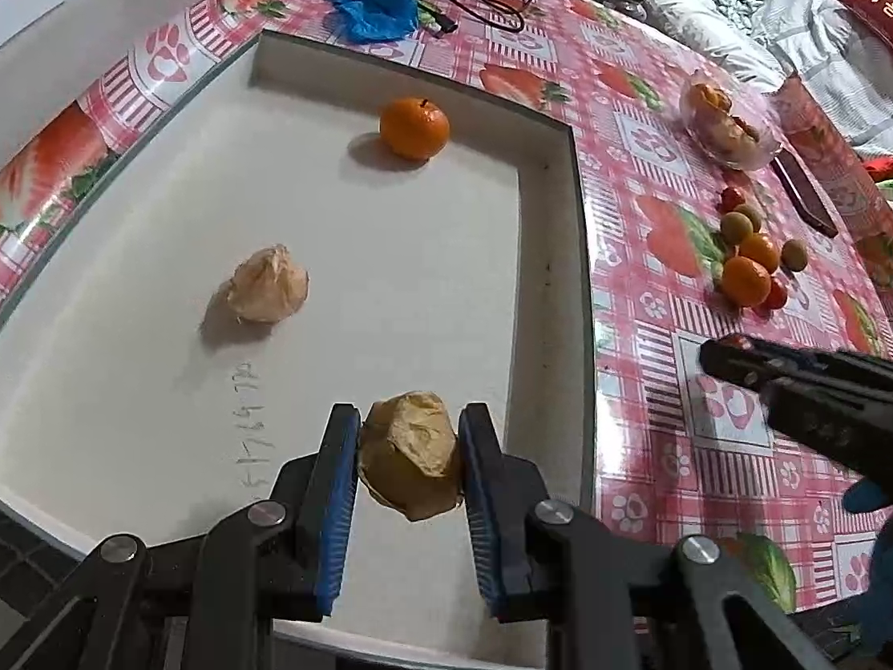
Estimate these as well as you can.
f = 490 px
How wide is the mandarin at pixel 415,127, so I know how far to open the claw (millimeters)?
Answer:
39mm
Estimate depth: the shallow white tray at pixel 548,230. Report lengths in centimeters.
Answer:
25.9cm
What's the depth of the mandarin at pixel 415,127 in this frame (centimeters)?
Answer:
24.8cm
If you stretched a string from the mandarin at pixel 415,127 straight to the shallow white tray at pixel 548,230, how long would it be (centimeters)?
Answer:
9.1cm
